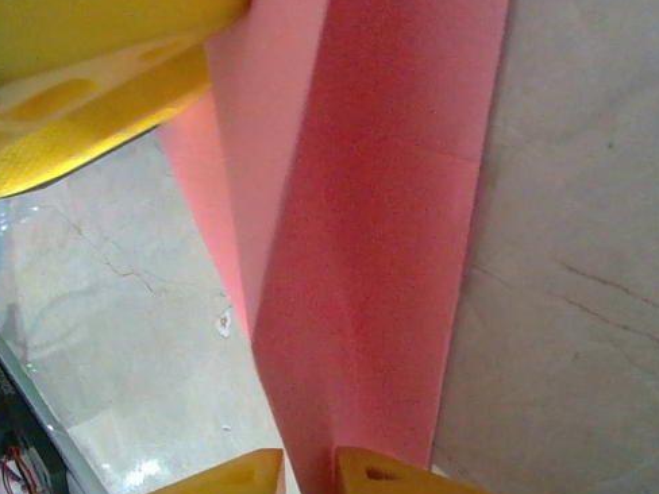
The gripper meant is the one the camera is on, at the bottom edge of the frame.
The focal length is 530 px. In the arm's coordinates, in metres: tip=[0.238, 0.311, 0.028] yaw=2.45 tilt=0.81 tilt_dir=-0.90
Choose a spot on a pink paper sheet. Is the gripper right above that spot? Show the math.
Pink paper sheet: pixel (326, 163)
Spot straight below the gripper: (318, 470)
Gap right in the picture ≈ -0.006 m
Gap up in the picture ≈ 0.053 m
Picture right, in the arm's axes = (cos(yaw), sin(yaw)) = (cos(2.45), sin(2.45)) = (-0.770, 0.638)
Picture up, in the arm's axes = (-sin(yaw), cos(yaw)) = (-0.638, -0.770)
Move = gap right × picture right + gap up × picture up = -0.006 × (-0.770, 0.638) + 0.053 × (-0.638, -0.770) = (-0.029, -0.045) m
Goal = tip + move = (0.238, 0.311) + (-0.029, -0.045) = (0.209, 0.266) m
Length of the move = √((-0.029)² + (-0.045)²) = 0.054 m
Lined up (within 0.02 m)? 0.054 ≥ 0.02, so no
